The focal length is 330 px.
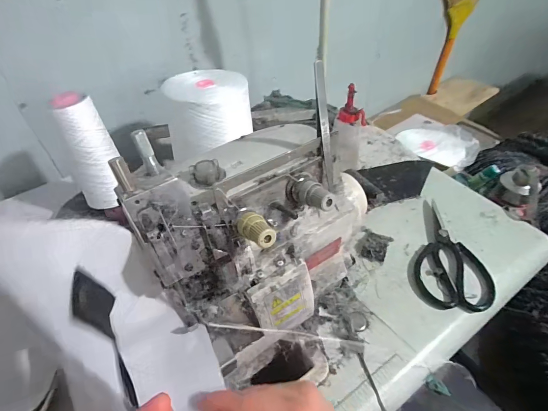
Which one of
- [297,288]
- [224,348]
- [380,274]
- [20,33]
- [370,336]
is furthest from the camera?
[20,33]

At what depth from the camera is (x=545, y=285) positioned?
58.9 cm

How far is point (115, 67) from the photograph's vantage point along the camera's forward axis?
0.619m

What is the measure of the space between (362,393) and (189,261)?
24.5 centimetres

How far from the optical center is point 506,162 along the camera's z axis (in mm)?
747

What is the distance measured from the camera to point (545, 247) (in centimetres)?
48.1

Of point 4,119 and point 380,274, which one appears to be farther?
point 4,119

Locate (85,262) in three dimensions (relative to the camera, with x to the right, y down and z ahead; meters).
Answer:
(-0.119, 0.036, 0.210)

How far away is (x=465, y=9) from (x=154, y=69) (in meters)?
1.042

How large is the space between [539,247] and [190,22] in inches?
27.78

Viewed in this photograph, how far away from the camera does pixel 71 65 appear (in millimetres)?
581

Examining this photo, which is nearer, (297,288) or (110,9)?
(297,288)

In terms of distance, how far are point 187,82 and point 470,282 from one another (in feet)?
1.613

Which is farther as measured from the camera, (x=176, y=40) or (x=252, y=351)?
(x=176, y=40)

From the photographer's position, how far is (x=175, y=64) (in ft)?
2.213

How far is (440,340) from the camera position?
40.8 centimetres

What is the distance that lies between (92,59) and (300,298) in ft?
1.805

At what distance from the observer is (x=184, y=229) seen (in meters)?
0.277

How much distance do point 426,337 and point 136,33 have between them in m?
0.673

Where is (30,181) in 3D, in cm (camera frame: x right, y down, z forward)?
(-46.9, -4.6, 64.4)

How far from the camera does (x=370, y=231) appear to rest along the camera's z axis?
1.669 ft

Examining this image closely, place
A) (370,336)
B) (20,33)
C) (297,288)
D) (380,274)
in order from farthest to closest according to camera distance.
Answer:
(20,33) > (380,274) > (370,336) > (297,288)

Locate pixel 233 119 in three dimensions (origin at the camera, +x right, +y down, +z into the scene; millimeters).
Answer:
(-61, -129, 500)
